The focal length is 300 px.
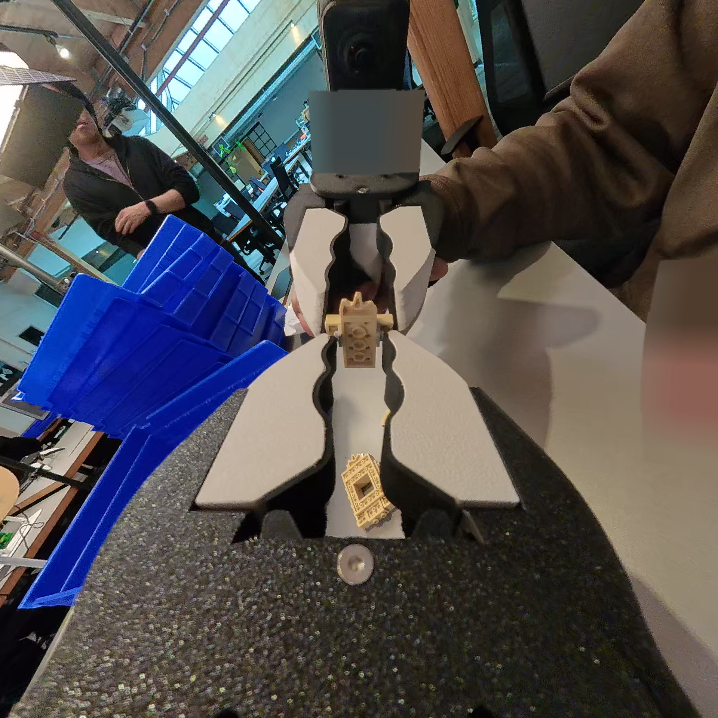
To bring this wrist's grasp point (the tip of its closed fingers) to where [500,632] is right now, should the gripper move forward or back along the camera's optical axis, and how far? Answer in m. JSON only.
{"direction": "back", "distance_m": 0.102}

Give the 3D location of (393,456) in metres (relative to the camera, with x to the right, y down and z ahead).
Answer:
(0.008, 0.023, 0.072)

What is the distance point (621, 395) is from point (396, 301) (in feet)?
0.552

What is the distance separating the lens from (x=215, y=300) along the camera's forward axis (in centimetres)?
43.4

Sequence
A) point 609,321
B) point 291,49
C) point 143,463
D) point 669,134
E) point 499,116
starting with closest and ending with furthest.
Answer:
1. point 609,321
2. point 669,134
3. point 143,463
4. point 499,116
5. point 291,49

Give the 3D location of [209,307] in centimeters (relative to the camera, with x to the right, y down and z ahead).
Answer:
(-20.6, -7.0, 41.6)

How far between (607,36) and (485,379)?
28.22 inches

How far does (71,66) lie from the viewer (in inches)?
154.23

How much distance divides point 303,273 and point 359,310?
1.65 inches

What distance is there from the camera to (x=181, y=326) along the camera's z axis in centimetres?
36.4

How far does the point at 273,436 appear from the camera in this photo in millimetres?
78

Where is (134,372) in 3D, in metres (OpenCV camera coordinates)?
(-0.301, 0.018, 0.405)

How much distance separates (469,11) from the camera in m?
3.304

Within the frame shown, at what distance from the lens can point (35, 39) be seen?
127.44 inches

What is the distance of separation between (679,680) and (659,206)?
353mm

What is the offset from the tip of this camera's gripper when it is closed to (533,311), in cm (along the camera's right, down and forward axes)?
(16.0, -3.4, 13.1)

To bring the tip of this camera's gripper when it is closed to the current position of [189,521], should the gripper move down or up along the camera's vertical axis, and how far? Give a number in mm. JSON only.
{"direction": "down", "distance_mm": 42}

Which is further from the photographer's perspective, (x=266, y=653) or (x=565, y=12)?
(x=565, y=12)

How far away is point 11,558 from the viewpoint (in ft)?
1.262

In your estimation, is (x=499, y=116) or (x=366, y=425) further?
(x=499, y=116)

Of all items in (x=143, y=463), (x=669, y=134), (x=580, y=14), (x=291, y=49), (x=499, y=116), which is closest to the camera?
(x=669, y=134)

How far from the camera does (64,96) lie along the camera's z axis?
51.7cm

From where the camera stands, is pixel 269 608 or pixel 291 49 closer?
pixel 269 608

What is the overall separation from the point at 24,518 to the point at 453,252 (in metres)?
2.052

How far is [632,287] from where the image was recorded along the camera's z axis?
0.958ft

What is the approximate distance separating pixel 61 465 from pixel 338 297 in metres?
1.955

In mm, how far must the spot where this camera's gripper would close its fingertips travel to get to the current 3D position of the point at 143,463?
447
